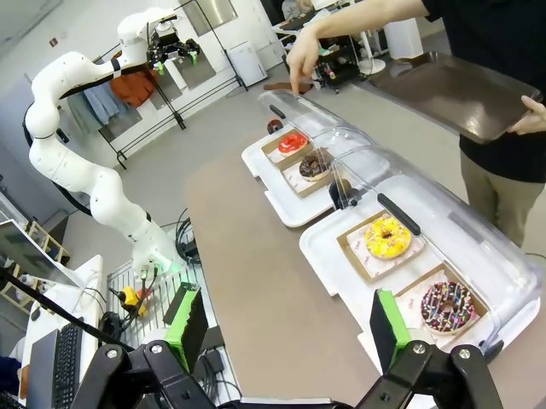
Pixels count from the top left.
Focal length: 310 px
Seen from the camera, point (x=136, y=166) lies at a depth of 145.6 inches.
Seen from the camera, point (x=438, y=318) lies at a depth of 17.0 inches.
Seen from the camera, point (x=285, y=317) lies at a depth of 23.7 inches.
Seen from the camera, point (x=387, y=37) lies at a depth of 110.9 inches.
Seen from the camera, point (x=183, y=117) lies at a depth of 160.5 inches.
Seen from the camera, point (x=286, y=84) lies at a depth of 138.7 inches.
